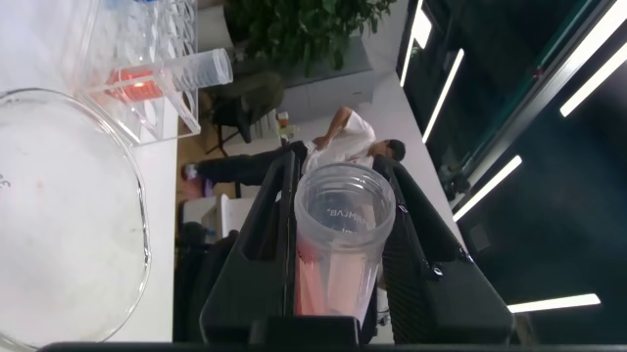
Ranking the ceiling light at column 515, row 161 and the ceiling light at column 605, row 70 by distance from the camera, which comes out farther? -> the ceiling light at column 515, row 161
